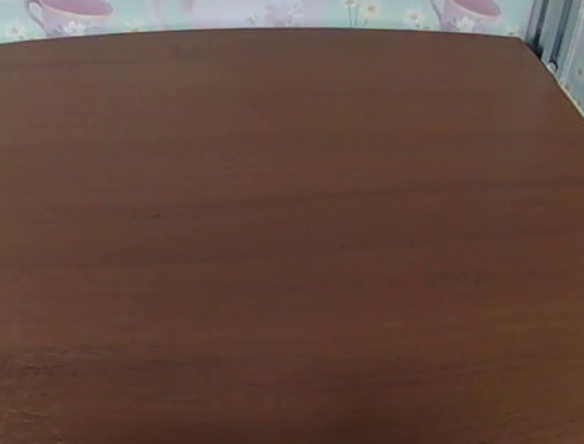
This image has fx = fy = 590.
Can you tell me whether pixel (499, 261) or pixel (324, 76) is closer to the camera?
Pixel (499, 261).
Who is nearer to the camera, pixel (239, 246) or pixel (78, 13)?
Pixel (239, 246).
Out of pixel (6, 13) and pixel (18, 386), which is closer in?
Pixel (18, 386).
